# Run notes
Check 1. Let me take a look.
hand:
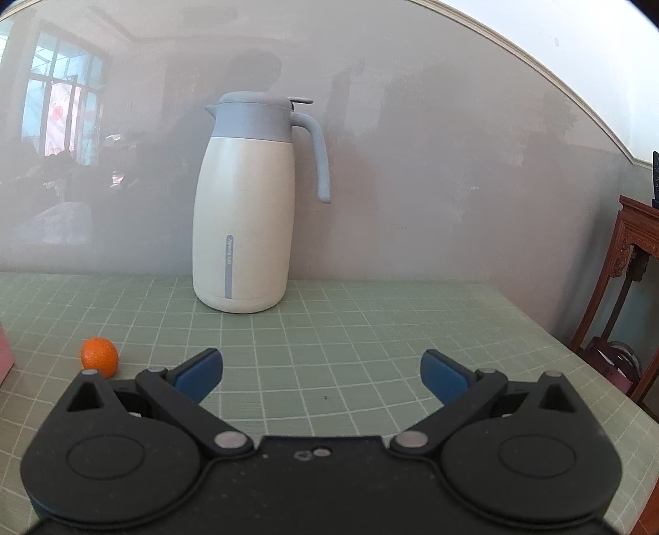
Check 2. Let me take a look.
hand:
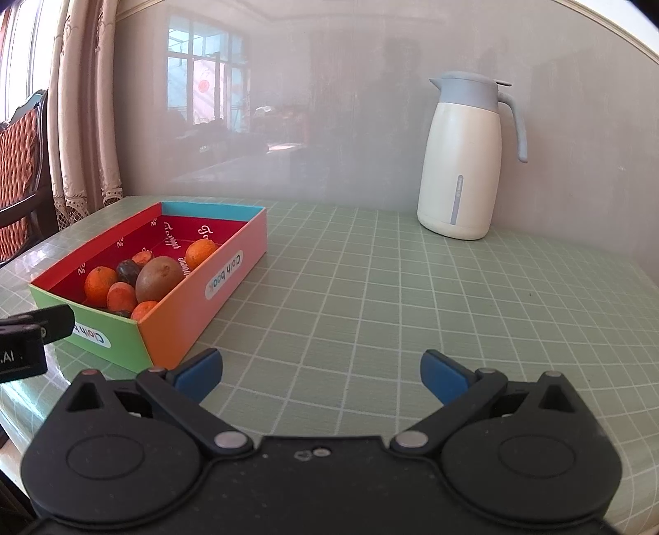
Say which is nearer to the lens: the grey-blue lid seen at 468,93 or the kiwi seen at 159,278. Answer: The kiwi.
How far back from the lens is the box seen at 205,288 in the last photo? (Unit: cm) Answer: 24.3 centimeters.
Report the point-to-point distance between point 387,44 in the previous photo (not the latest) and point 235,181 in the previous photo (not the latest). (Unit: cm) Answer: 34.9 centimeters.
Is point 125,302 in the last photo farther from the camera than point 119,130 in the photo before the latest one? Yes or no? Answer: No.
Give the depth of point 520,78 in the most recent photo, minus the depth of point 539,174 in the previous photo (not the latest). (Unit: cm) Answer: -16.5 centimeters.
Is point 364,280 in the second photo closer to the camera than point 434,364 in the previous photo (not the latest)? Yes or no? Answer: No.
